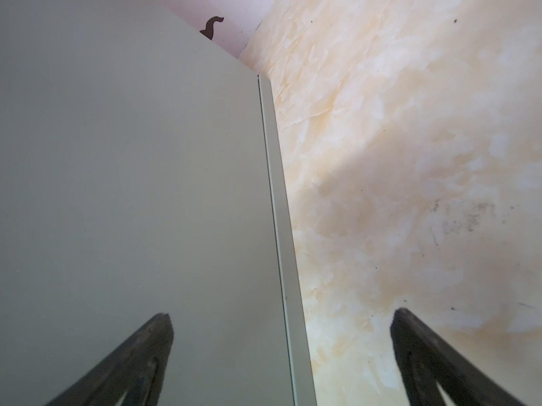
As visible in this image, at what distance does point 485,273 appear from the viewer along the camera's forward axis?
0.379ft

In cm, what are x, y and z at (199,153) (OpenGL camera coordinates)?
(-6.1, 4.0, -19.7)

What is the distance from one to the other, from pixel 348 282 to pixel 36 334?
6.82 inches

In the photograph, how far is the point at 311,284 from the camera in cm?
20.1

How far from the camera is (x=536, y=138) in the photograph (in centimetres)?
10.9

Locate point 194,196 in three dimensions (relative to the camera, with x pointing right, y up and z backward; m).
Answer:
(-0.059, 0.005, -0.178)

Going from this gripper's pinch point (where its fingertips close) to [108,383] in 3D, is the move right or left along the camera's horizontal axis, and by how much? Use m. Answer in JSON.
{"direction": "left", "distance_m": 0.047}

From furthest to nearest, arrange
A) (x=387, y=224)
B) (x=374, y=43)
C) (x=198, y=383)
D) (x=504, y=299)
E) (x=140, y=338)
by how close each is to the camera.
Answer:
1. (x=374, y=43)
2. (x=387, y=224)
3. (x=198, y=383)
4. (x=504, y=299)
5. (x=140, y=338)

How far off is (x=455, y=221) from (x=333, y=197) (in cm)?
8.9

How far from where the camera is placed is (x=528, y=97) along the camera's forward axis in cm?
11.3

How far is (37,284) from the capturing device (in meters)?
0.11

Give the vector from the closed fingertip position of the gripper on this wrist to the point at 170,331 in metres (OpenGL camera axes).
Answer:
(-0.044, -0.003, -0.002)

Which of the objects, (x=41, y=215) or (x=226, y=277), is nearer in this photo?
(x=41, y=215)

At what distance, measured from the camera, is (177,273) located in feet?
0.49

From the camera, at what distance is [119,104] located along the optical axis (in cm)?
16.6

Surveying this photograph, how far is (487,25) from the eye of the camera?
0.433ft

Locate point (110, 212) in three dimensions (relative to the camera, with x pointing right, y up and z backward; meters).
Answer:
(-0.093, -0.005, -0.138)

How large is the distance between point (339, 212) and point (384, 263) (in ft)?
0.17

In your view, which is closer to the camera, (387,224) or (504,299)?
(504,299)

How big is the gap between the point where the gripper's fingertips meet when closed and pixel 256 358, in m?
0.09

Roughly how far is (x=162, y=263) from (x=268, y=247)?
8.8 centimetres

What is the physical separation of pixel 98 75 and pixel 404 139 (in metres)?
0.22

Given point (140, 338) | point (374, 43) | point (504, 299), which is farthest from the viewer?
point (374, 43)

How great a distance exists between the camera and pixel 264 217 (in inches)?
8.55

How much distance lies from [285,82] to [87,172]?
0.792ft

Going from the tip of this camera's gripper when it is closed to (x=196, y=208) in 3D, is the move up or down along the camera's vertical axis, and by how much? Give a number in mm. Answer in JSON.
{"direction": "up", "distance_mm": 43}

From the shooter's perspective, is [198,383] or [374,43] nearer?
[198,383]
